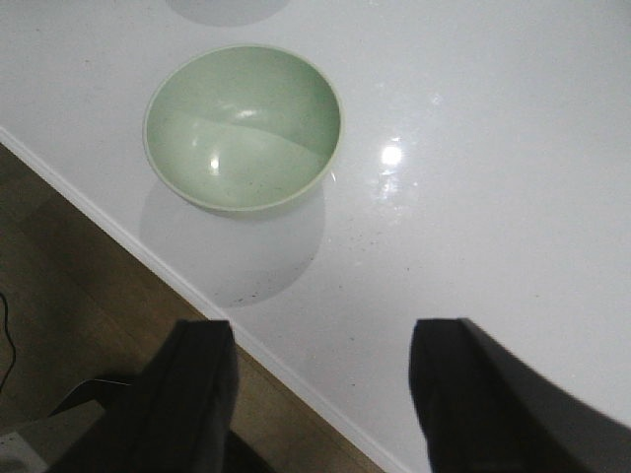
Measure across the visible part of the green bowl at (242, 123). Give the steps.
Real span: about 13.0 cm
Edges: (144, 128), (339, 128)
Apparent span = 339 - 144 = 195 px
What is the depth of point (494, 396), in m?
0.08
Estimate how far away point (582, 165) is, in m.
0.38
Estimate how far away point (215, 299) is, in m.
0.34
